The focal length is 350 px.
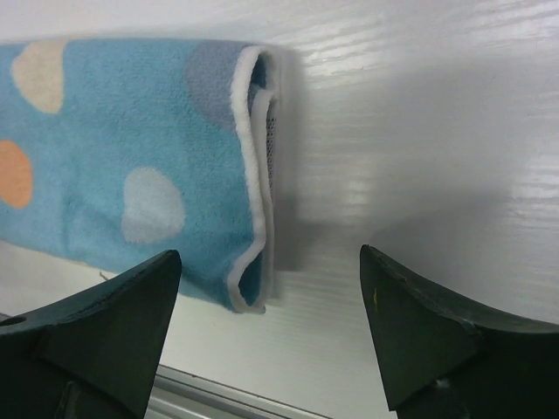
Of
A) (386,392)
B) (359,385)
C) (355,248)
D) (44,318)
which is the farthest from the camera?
(359,385)

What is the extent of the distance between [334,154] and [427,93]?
0.137 feet

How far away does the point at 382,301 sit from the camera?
0.383 feet

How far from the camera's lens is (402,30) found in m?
0.119

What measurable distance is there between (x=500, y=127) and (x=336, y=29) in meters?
0.067

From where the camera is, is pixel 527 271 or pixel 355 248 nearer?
pixel 527 271

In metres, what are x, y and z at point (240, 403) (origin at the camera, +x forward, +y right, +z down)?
(0.237, -0.028, 0.133)

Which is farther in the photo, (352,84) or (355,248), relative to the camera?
(355,248)

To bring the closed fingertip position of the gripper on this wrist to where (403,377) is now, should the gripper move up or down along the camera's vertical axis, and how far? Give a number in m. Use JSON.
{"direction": "down", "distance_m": 0.027}

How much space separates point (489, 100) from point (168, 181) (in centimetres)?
14.0

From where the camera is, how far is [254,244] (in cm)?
15.5

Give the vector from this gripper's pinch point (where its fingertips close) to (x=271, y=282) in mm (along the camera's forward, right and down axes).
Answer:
(25, 0, 16)

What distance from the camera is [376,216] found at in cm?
14.6

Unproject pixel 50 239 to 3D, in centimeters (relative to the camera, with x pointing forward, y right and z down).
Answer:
(23.0, -15.5, 1.9)

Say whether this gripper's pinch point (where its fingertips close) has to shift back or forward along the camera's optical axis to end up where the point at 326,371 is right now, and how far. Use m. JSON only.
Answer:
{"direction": "forward", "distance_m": 0.041}

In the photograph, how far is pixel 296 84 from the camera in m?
0.142

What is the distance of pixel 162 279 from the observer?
0.127 metres

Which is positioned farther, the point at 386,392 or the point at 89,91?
the point at 89,91

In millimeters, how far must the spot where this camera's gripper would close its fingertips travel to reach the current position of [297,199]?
30

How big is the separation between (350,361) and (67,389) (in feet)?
0.466

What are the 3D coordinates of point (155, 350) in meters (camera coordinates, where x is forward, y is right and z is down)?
(0.118, -0.044, 0.048)

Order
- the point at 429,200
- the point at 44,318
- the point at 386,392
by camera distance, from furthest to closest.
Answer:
the point at 429,200, the point at 386,392, the point at 44,318

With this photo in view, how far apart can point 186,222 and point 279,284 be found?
58 mm

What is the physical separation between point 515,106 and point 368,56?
0.052 metres

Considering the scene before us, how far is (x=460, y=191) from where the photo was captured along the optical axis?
12.8 centimetres

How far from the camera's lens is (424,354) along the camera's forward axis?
3.24 inches

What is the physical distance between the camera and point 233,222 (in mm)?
160
